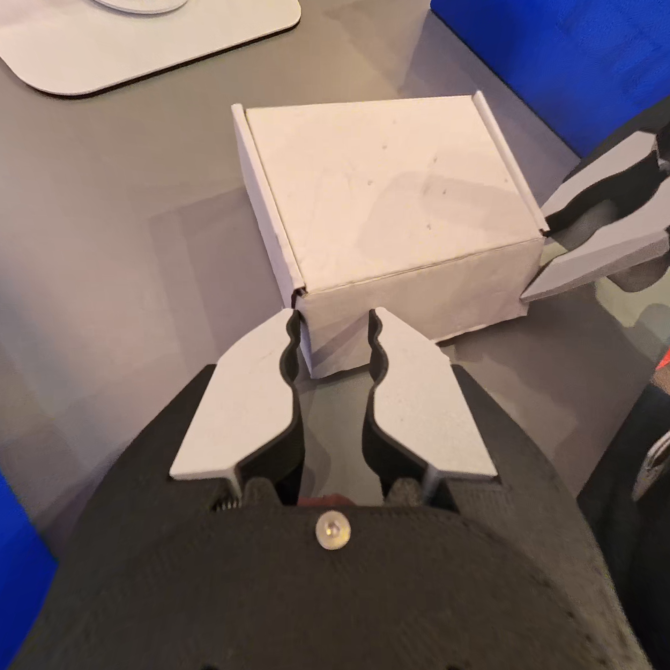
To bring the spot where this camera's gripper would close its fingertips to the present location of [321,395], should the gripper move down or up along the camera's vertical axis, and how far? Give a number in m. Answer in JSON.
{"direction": "down", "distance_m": 0.046}

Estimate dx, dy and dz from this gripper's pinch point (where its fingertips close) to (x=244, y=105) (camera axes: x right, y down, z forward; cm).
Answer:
(-6.8, -16.1, 6.8)

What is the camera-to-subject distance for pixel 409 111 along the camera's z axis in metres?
0.168

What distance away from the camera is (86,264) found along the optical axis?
157mm

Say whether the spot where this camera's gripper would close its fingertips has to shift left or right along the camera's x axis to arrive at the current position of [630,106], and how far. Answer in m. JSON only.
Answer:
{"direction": "right", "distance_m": 0.241}

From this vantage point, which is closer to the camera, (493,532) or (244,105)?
(493,532)

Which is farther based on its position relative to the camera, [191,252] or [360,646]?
[191,252]

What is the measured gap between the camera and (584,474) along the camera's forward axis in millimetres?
186

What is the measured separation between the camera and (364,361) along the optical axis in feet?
0.529

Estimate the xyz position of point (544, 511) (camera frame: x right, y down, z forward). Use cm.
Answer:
(4.1, 3.5, 5.5)

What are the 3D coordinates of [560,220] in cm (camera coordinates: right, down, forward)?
(14.5, -7.4, 18.2)

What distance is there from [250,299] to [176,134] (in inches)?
5.10

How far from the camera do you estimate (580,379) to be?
20.6cm

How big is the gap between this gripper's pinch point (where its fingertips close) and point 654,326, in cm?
28.3

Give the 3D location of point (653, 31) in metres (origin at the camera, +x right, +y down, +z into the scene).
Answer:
(0.226, -0.215, 0.199)

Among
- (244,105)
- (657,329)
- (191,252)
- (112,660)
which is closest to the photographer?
(112,660)

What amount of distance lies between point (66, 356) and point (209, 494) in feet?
0.468

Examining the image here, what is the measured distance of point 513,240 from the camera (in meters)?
0.156

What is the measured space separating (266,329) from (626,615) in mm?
244

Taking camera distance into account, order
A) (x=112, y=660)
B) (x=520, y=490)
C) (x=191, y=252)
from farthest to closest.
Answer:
(x=191, y=252) > (x=520, y=490) > (x=112, y=660)

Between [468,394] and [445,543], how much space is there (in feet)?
0.141

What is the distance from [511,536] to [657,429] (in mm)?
266

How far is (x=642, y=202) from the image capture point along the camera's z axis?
17.6cm

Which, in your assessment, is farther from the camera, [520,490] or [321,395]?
[321,395]

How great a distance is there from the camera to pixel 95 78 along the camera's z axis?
0.186 meters

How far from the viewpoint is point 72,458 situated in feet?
0.437

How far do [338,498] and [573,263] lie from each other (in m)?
0.183
